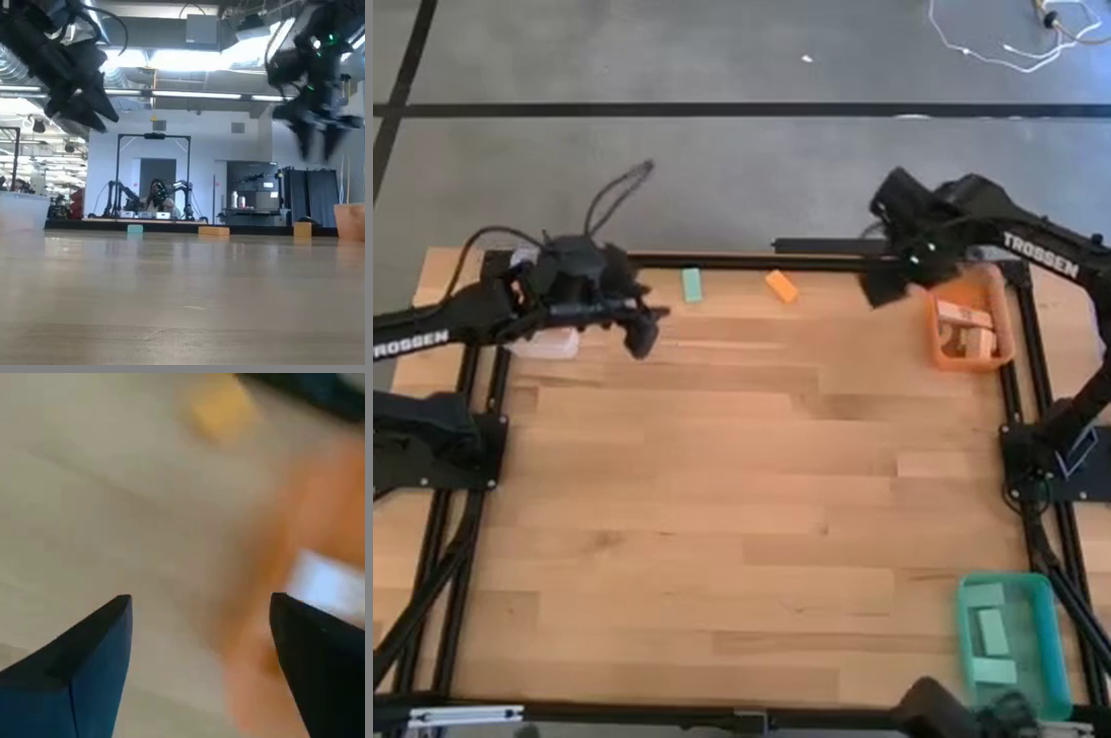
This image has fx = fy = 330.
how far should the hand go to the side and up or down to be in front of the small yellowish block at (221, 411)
2 centimeters right, then 7 centimeters up
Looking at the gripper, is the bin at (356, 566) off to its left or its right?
right
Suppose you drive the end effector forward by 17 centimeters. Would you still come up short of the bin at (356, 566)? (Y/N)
N
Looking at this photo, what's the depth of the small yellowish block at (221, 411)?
22 centimeters
